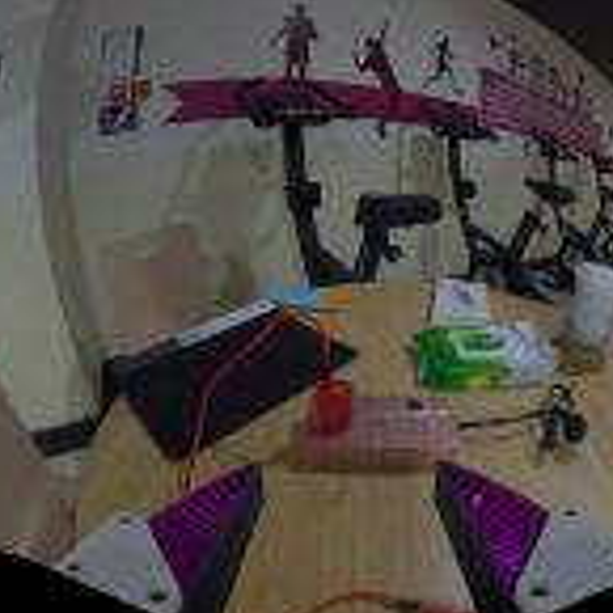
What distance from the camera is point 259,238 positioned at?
2044 mm

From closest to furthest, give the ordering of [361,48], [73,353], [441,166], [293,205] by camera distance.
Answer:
[73,353] → [293,205] → [361,48] → [441,166]

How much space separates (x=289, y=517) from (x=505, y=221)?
3.281 m

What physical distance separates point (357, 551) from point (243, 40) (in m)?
2.081

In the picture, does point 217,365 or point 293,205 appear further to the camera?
point 293,205

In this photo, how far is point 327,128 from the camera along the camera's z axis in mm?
1945

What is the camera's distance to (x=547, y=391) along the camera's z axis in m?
0.428

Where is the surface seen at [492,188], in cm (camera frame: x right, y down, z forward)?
(150.3, -100.9, 267.4)

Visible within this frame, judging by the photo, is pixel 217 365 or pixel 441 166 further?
pixel 441 166

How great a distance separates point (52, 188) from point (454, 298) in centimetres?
154.0

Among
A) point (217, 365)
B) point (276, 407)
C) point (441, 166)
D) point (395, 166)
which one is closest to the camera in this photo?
point (276, 407)

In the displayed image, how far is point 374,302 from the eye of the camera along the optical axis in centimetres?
73.1

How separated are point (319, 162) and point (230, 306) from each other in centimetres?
96.9

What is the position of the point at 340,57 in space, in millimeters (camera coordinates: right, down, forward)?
(146, -1448, 1775)

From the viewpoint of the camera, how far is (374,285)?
816 millimetres

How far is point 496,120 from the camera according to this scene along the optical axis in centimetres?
242.9

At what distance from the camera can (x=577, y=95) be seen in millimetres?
2773

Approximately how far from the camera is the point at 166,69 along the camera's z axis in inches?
56.85

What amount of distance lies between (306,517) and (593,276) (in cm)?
52.6

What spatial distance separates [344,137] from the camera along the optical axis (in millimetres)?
2009

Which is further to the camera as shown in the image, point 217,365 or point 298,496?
point 217,365

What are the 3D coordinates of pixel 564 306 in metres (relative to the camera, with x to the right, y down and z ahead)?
(2.060, -0.030, 2.458)

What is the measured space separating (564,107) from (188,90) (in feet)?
11.863
